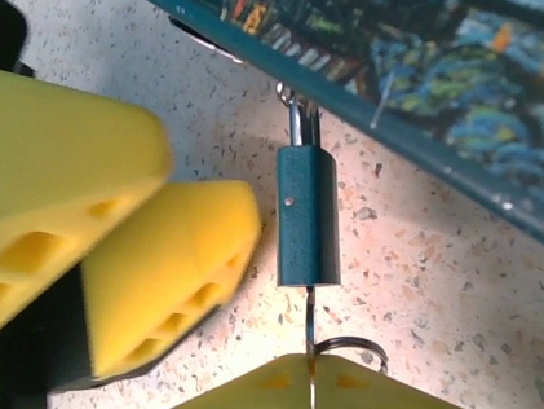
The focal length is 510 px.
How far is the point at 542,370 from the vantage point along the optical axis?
0.328 feet

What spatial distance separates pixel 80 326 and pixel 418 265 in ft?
0.31

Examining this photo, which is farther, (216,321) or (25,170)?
(216,321)

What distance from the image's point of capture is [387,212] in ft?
0.42

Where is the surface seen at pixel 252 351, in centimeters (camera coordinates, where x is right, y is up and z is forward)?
(-0.6, -4.5, 15.7)

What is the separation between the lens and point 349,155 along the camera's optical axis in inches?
5.46

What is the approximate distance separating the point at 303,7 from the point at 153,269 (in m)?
0.10

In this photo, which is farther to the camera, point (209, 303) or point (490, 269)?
point (209, 303)

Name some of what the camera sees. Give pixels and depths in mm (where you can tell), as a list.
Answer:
- padlock (308,218): 89 mm
- key (310,325)

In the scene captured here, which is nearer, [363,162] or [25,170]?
[25,170]

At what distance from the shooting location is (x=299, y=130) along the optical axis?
0.306ft

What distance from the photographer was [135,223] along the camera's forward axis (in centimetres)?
14.4

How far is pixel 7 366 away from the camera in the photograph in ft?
0.46

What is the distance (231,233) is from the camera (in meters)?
0.13

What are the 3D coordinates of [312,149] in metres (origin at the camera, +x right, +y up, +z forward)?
(0.007, 0.010, 0.090)

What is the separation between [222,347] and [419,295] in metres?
0.07

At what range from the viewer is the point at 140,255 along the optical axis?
5.58 inches

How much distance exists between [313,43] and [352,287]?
8.5 cm
